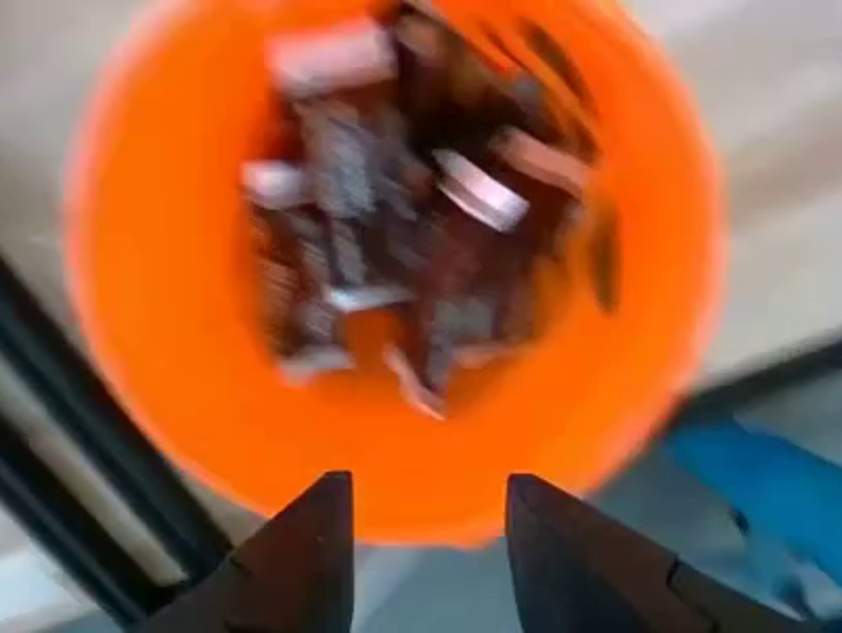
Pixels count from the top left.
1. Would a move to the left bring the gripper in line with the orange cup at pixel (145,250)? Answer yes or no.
Yes
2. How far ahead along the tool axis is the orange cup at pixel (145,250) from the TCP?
2.9 in
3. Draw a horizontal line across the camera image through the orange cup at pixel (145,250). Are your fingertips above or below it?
Below
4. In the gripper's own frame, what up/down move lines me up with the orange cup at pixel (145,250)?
Up by 1.1 in
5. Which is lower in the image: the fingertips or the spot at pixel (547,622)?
The spot at pixel (547,622)
